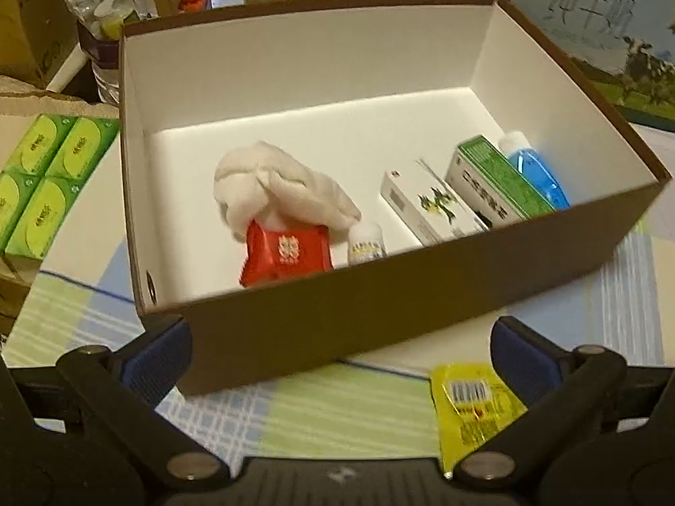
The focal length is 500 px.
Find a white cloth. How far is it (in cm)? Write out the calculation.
Location: (259, 181)
Edge pixels: (213, 193), (338, 184)
Span in pixels = sqrt((338 - 213)**2 + (193 - 184)**2) = 125 px
True span ~ 8.9 cm
Depth = focal length * true span / span in pixels = 500 * 8.9 / 125 = 35.6 cm
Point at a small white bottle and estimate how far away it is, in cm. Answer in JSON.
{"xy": [364, 236], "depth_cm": 35.2}
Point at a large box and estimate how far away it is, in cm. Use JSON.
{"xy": [357, 87], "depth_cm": 46.9}
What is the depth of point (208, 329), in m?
0.22
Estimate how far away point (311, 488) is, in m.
0.06
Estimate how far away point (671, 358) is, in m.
0.33
